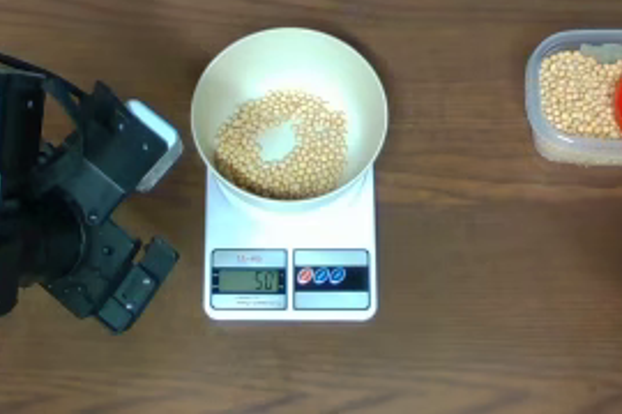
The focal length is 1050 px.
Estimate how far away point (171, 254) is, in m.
0.656
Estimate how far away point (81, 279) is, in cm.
65.1
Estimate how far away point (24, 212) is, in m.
0.585
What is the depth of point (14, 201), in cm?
58.8
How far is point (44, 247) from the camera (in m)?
0.596
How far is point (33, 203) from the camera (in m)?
0.605
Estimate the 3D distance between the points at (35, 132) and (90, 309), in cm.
13.4
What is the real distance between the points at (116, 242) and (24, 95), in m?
0.124
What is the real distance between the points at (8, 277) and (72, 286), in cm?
13.3
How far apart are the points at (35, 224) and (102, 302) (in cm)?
8.8
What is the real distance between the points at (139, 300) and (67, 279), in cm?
4.6
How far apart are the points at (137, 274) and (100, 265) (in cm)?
2.6
